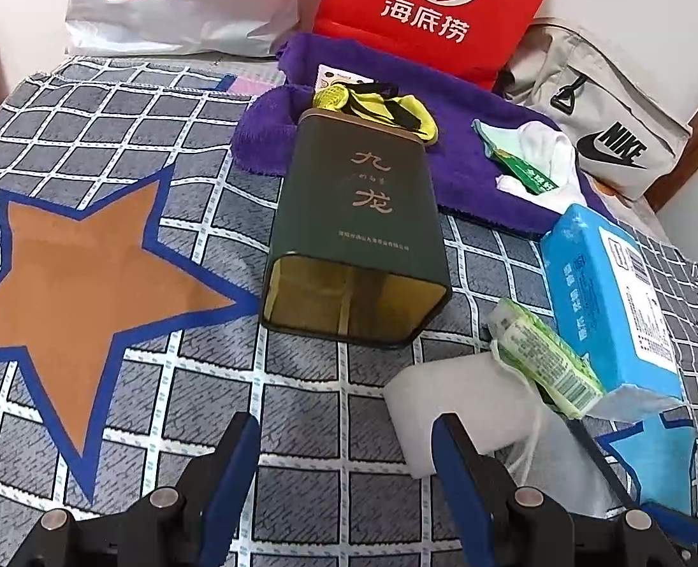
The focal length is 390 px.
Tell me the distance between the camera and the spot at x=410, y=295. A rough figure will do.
17 cm
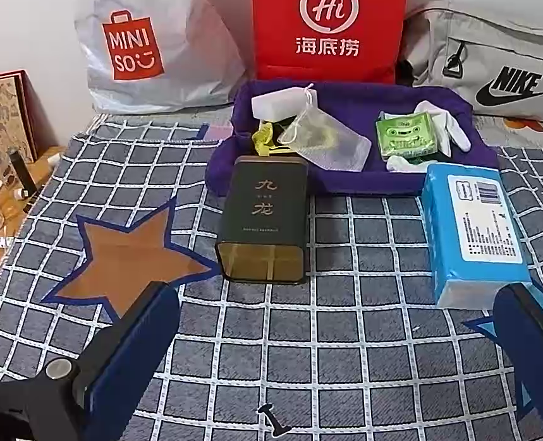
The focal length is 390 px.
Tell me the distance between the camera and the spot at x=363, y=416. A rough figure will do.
28 cm
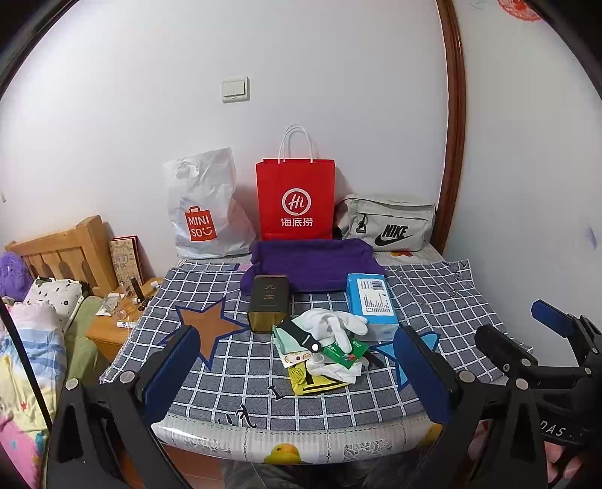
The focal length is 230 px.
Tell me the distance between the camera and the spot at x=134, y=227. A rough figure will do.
78 cm
